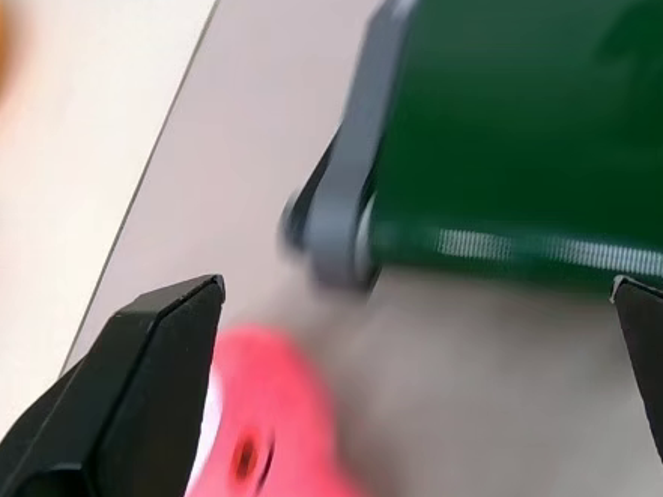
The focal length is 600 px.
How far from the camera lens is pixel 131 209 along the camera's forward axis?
270 millimetres

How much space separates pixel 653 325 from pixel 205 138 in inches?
8.92

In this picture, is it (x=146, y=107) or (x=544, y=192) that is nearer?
(x=544, y=192)

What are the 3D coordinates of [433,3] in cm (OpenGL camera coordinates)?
(3.3, 7.8, -18.7)

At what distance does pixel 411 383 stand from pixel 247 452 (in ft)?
0.216

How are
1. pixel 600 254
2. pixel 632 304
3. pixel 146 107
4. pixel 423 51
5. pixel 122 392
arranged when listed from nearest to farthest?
pixel 122 392 → pixel 632 304 → pixel 600 254 → pixel 423 51 → pixel 146 107

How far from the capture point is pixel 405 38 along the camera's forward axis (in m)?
0.182

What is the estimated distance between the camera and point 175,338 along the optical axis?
0.263 ft

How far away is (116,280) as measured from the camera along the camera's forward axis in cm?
25.5

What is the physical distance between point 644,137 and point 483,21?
0.201 ft

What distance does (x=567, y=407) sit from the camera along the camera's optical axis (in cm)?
17.8

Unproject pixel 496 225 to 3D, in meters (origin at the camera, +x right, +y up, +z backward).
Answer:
(0.043, 0.006, -0.151)

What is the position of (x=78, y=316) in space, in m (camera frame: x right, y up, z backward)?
(-0.105, -0.028, -0.252)

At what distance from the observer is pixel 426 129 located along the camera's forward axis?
0.167 m

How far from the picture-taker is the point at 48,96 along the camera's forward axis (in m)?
0.316

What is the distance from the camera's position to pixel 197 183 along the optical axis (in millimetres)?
266

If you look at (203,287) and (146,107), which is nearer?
(203,287)

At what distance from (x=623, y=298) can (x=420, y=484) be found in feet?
0.357

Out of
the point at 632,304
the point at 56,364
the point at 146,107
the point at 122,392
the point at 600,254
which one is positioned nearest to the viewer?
the point at 122,392

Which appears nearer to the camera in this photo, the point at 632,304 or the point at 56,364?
the point at 632,304

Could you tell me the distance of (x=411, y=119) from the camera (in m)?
0.169

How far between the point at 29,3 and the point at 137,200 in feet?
0.567

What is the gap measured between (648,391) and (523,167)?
7.9 cm
